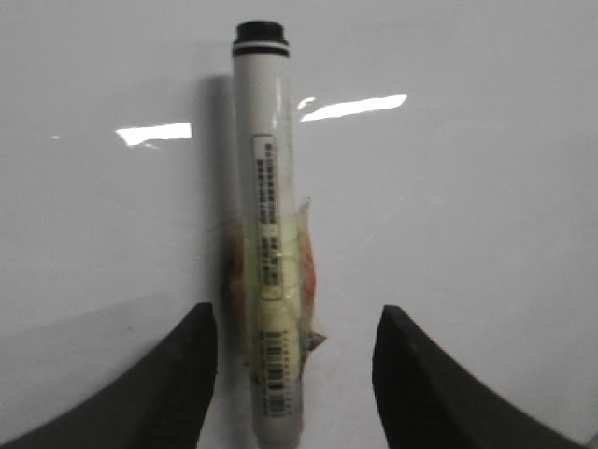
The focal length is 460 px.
What is the range offset of the spot at (510, 228) behind the spot at (335, 400)? In metres, please. Number only. 0.04
How far back from the lens is the spot at (400, 68)? In metres, please. Number only. 0.16
Please compute the straight-line distance between the spot at (241, 287) and the spot at (335, 400). In metres, please. Number only. 0.06
quick q: the spot at (10, 378) under 0.3 m from the cam? Return a boolean. True
Let me know the depth of the spot at (241, 287). In metres, please. Number only. 0.13
Where along the depth axis is the spot at (108, 429), counting from the camera? In metres, please. Number only. 0.06
